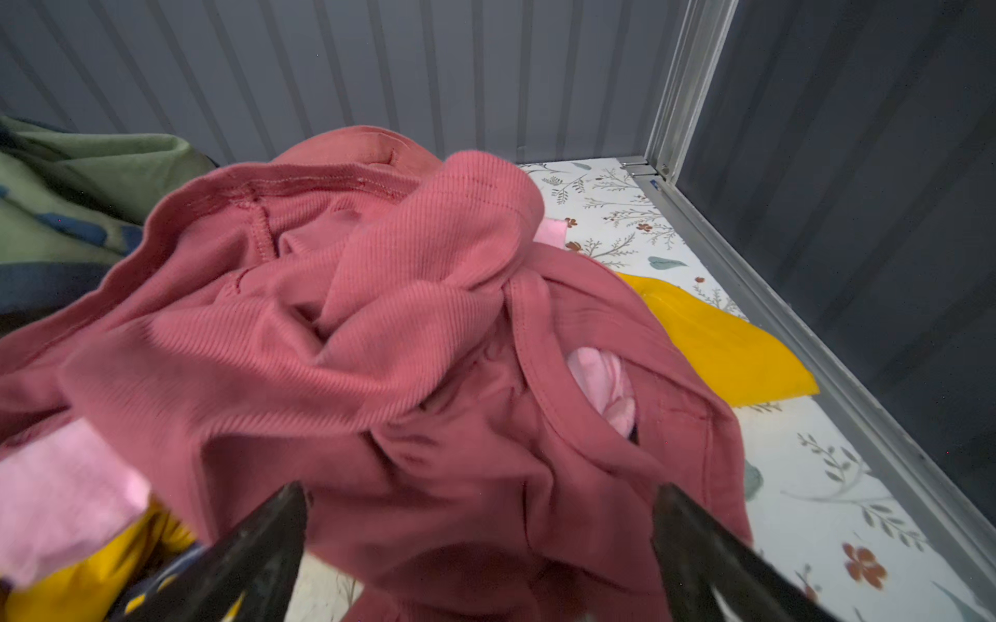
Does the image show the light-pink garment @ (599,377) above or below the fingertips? In the image, the light-pink garment @ (599,377) is above the fingertips.
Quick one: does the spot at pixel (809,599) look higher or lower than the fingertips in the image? In the image, the spot at pixel (809,599) appears lower than the fingertips.
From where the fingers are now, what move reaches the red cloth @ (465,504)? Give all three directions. Reaching the red cloth @ (465,504) means the fingers travel 0 centimetres left, 4 centimetres down and 3 centimetres forward.
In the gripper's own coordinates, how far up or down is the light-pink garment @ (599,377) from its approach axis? The TCP, moving up or down in gripper coordinates to center on the light-pink garment @ (599,377), needs to go 3 centimetres down.
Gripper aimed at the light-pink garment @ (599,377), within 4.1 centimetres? No.
